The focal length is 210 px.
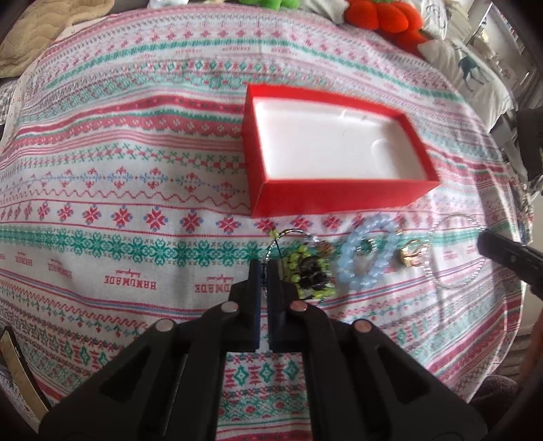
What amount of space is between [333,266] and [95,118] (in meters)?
0.277

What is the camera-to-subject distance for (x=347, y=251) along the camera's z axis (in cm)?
16.4

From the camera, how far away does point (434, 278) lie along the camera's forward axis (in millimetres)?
169

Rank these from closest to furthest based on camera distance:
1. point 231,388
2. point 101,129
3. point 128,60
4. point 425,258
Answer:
point 231,388 < point 101,129 < point 425,258 < point 128,60

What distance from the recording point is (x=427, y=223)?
191 mm

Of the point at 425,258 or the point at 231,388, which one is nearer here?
the point at 231,388

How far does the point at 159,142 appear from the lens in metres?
0.163

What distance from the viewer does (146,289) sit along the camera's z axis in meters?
0.125

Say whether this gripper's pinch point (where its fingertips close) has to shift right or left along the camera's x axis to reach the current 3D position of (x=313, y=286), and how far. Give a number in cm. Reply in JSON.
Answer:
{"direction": "right", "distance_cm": 3.6}

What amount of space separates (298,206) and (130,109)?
0.194 metres

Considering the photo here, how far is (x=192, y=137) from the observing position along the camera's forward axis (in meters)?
0.177

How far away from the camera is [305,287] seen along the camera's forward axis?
0.138 metres

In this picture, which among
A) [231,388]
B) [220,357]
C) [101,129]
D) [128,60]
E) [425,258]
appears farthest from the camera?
[128,60]

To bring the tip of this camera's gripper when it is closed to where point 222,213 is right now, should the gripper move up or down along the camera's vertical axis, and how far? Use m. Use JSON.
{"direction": "up", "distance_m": 0.035}

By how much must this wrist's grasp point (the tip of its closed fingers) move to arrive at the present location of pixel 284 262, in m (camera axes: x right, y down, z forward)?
(0.016, 0.001, 0.019)

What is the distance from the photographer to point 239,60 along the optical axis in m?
0.212

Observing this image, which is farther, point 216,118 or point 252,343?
point 216,118

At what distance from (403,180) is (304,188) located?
0.271 ft

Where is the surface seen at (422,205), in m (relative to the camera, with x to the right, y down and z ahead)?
(0.193, -0.011, 0.198)

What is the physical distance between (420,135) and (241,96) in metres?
0.286

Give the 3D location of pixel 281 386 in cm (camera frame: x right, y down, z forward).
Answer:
(1.4, 12.4, 11.2)

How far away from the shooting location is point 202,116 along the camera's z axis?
0.184 metres

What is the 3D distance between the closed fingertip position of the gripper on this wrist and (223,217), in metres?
0.050

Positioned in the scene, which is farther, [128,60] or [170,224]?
[128,60]

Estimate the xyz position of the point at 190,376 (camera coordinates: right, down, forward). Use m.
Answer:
(-0.020, 0.046, 0.043)

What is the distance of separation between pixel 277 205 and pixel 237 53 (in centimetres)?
23.9

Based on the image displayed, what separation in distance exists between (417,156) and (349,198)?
0.112 metres
